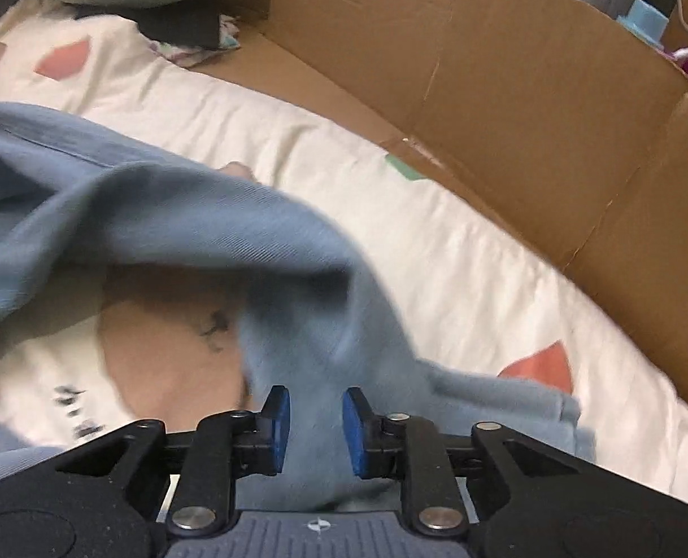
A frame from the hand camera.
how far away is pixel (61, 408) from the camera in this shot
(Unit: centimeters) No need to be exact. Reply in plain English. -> The depth of pixel (61, 408) is 21 cm.
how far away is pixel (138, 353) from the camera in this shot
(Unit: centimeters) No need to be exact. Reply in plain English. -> The depth of pixel (138, 353) is 24 cm.
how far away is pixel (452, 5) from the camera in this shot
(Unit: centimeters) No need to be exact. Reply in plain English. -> The depth of pixel (452, 5) is 31 cm.
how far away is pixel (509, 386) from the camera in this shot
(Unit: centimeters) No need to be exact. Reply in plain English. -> The depth of pixel (509, 386) is 25 cm.
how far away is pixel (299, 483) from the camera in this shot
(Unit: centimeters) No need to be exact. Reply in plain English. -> The depth of pixel (299, 483) is 17 cm.
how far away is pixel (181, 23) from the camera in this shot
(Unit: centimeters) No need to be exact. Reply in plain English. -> The depth of pixel (181, 23) is 45 cm.
